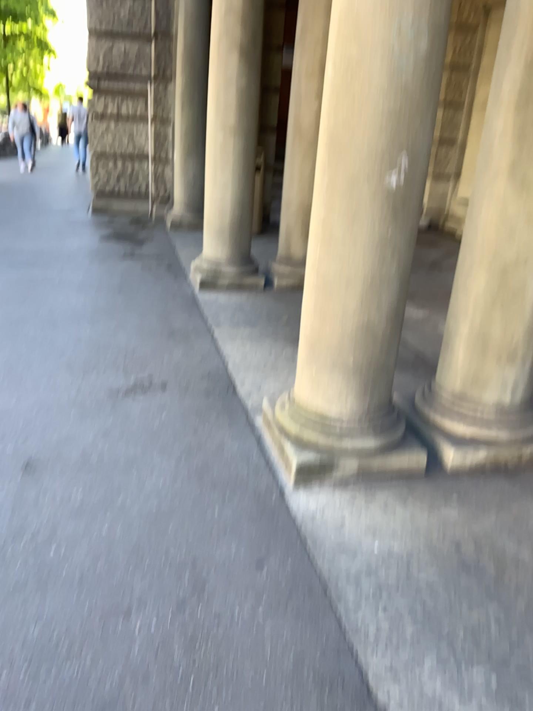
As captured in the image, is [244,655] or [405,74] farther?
[405,74]

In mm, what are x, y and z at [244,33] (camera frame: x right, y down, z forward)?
(-180, -2471, 4586)

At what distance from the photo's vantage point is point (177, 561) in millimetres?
1954

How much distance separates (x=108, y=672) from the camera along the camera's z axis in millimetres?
1548

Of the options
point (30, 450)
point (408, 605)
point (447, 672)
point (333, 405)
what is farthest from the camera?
point (30, 450)

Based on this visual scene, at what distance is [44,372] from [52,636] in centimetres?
195

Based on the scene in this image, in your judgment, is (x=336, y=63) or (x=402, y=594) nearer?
(x=402, y=594)

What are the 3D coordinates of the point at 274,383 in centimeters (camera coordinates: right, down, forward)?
(4, 17, 333)

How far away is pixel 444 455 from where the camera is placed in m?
2.55

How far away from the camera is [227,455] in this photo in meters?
2.59

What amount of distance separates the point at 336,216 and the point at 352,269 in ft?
0.66

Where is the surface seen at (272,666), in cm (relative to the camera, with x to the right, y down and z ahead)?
(1, 83, 158)

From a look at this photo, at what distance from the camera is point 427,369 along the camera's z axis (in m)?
3.61

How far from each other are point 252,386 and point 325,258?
1221 millimetres

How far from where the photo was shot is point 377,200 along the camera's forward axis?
210cm

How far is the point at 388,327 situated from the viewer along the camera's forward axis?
233 centimetres

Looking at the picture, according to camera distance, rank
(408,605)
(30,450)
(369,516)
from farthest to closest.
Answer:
1. (30,450)
2. (369,516)
3. (408,605)

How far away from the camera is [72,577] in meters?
1.87

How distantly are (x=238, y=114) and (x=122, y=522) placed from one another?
3631 mm

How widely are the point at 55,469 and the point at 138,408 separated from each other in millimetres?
609

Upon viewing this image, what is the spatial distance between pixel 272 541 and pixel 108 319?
102 inches

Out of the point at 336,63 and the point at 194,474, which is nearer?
the point at 336,63

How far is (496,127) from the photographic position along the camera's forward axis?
2.25 metres
